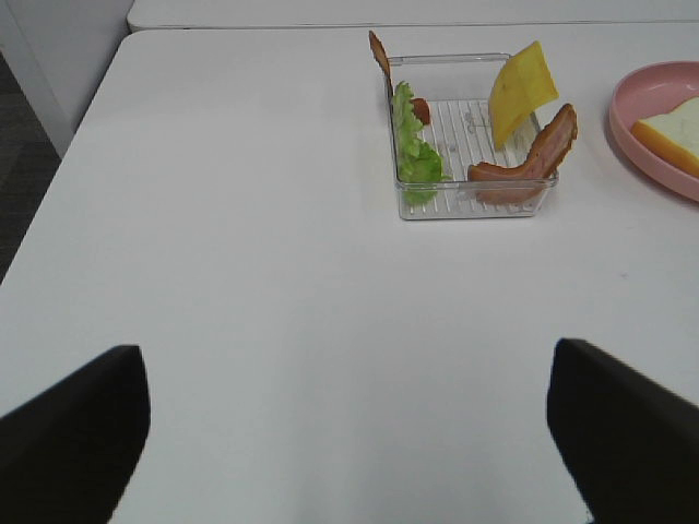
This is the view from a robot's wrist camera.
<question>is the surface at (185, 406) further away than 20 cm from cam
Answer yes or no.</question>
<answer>yes</answer>
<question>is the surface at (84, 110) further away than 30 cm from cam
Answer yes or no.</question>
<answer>yes</answer>
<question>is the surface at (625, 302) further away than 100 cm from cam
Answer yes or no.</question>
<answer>no</answer>
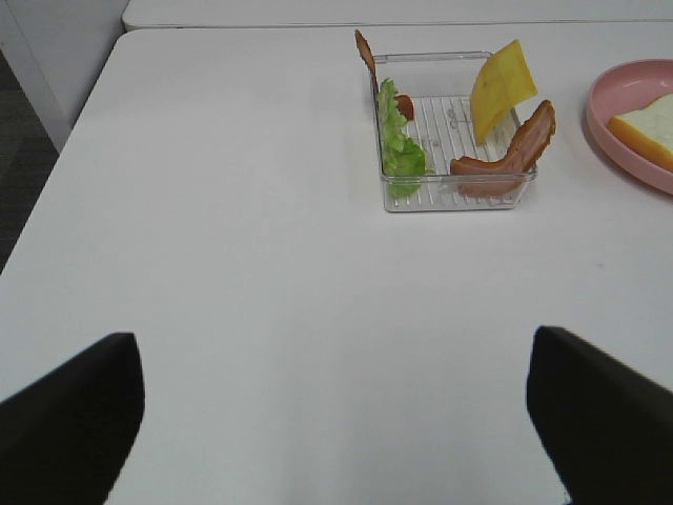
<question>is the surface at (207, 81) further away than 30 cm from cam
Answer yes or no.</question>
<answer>yes</answer>
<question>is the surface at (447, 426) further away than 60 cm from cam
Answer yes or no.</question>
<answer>no</answer>
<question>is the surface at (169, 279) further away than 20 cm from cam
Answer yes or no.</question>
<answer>yes</answer>
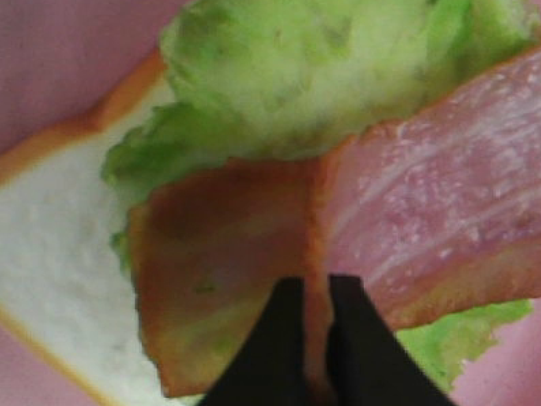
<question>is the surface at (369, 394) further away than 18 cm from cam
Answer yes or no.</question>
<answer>no</answer>
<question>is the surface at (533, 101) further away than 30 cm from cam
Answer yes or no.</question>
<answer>no</answer>
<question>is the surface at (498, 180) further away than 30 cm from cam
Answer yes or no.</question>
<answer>no</answer>
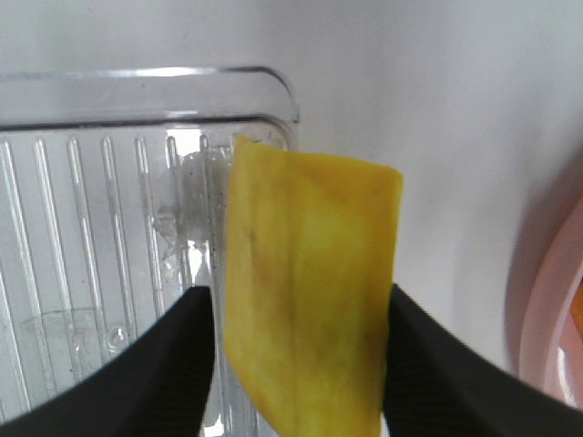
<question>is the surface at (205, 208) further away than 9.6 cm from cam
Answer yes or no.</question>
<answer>yes</answer>
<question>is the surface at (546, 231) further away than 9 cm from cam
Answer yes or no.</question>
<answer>yes</answer>
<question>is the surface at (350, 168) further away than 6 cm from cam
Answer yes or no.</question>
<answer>yes</answer>
